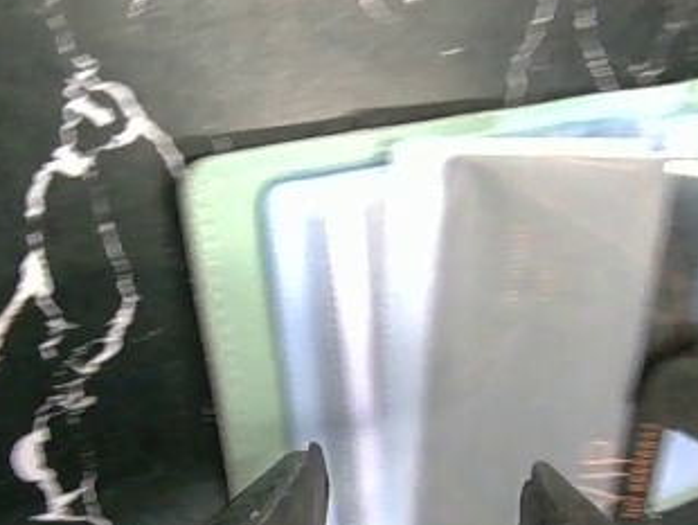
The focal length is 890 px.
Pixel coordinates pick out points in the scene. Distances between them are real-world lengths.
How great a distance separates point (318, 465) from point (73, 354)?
0.047 meters

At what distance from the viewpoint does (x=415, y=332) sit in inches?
6.64

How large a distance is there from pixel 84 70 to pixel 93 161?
1.3cm

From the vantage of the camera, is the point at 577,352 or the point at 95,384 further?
the point at 577,352

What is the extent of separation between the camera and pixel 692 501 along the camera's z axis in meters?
0.224

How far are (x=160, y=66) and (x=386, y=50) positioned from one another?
0.125 ft

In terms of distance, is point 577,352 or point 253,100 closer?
point 253,100

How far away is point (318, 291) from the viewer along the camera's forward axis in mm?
162

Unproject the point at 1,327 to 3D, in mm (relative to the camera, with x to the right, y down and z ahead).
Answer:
(-55, 11, 146)

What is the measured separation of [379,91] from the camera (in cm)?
15.8

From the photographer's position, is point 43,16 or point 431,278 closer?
point 43,16

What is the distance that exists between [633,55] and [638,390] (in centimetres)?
6.7

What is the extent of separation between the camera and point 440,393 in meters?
0.173

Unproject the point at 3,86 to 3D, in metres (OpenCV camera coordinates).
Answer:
(-0.050, -0.025, 0.136)

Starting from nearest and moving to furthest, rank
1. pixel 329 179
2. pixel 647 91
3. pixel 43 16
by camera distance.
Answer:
1. pixel 43 16
2. pixel 329 179
3. pixel 647 91

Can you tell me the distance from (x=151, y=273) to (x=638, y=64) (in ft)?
0.336

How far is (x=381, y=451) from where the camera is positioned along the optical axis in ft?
0.575

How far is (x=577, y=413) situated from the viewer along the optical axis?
0.179m

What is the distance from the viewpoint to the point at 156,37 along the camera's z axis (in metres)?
0.142

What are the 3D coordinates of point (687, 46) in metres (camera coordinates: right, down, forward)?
(0.069, -0.044, 0.180)

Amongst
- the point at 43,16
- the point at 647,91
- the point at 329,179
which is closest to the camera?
the point at 43,16

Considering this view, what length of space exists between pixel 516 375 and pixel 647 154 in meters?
0.050

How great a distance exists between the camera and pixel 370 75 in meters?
0.156
